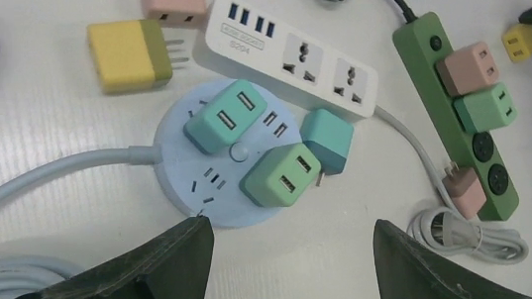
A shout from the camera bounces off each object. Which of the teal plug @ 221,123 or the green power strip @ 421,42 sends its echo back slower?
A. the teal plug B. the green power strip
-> B
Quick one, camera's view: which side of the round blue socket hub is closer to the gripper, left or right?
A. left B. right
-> B
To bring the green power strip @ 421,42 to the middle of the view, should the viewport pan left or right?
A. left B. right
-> B
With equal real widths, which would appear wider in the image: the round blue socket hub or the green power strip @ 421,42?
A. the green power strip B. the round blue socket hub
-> B
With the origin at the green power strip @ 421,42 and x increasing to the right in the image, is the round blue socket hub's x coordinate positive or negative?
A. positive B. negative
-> B
